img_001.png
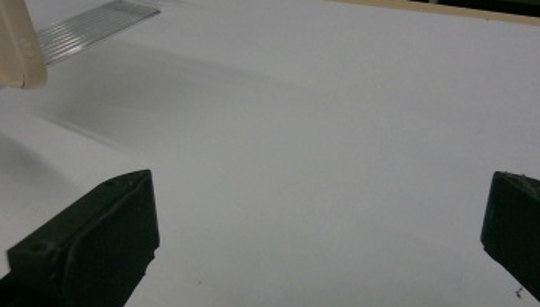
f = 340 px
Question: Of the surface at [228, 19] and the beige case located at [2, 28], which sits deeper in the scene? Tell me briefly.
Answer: Looks like the surface at [228, 19].

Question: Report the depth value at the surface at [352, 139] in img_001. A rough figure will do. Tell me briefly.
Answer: 22 cm.

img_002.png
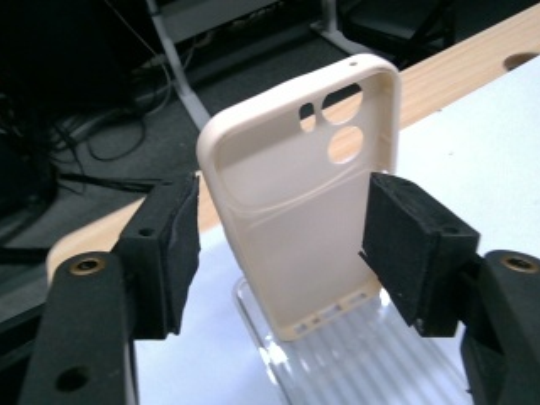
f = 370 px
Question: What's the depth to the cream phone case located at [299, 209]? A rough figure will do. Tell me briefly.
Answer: Estimated at 17 cm.

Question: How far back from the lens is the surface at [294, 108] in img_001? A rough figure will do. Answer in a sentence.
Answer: It's roughly 25 cm from the lens.

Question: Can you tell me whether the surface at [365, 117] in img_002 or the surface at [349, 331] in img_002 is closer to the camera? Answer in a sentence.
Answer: That's the surface at [365, 117] in img_002.

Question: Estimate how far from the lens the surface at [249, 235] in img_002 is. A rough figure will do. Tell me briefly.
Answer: Somewhere near 17 cm.

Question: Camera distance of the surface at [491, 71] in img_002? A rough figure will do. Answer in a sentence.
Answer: It's 41 cm away.

